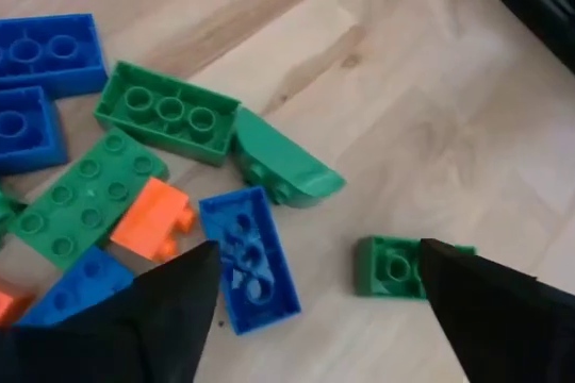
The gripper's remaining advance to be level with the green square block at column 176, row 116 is 3.2 in.
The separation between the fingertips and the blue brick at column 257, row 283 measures 2.5 in.
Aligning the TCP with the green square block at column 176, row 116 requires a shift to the left.
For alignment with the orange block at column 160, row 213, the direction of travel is left.
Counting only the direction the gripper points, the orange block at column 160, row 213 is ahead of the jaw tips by 1.5 in.
